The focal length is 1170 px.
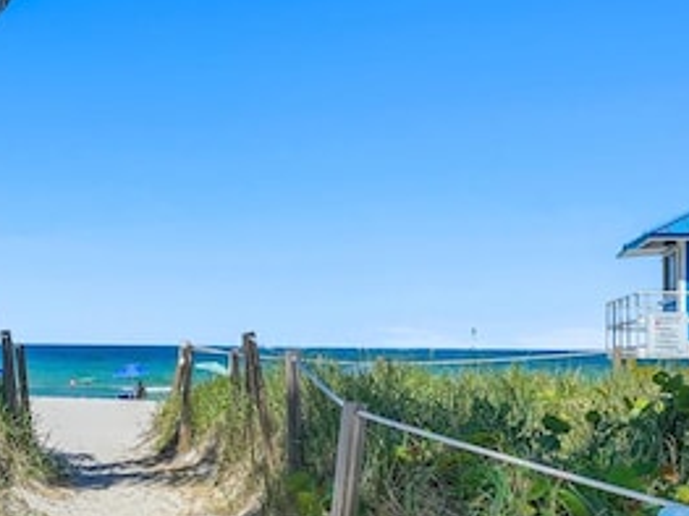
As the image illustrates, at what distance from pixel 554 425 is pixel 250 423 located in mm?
4942

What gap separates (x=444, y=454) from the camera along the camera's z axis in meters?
5.85

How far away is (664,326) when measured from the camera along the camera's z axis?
23.5 meters

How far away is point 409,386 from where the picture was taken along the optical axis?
9296mm

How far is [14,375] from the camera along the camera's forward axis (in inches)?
444

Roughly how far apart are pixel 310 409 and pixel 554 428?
116 inches

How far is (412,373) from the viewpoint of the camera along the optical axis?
10556 mm

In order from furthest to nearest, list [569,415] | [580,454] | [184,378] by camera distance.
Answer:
[184,378] > [569,415] > [580,454]

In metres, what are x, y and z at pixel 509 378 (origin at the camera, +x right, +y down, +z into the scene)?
(1.49, 1.12, 11.10)

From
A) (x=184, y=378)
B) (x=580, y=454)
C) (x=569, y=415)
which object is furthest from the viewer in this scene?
(x=184, y=378)

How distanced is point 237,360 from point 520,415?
4.64 m

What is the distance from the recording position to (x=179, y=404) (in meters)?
13.5

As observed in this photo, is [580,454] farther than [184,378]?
No

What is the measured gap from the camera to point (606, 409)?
8183mm

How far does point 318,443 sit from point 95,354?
6540cm

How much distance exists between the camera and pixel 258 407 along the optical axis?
967cm

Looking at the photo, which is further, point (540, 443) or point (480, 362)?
point (480, 362)

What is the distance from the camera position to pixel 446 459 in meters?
5.77

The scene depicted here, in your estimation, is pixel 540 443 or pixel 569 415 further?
pixel 569 415

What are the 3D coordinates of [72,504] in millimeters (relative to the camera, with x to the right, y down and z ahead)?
(-2235, 2030, 9401)

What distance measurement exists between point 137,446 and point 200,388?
111 centimetres

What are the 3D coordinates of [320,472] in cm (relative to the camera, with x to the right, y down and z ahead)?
(-15, 131, 717)

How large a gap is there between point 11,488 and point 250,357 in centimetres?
242
